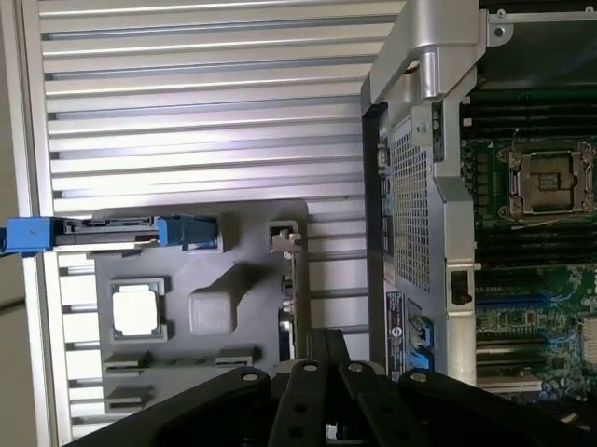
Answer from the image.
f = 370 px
> camera to the surface at column 565, row 135 distance pls
~35.4 centimeters
> Tell me how far it is between the surface at column 124, row 70 and the surface at column 173, row 229.
~24.6 centimeters
> Along the optical axis, what's the offset from the surface at column 173, row 229 to the surface at column 140, row 286?
~14.2 centimeters
> Which is nearer to us in this shot, the surface at column 124, row 70 or the surface at column 442, row 214?
The surface at column 442, row 214
> What's the depth to the surface at column 326, row 62?
~37.3 centimeters
> Work out how far the surface at column 276, row 108 is from the camera's viewpoint.
~37.6 centimeters
> Straight-line distance, the surface at column 442, row 214 to the surface at column 140, row 286?
~28.8 centimeters
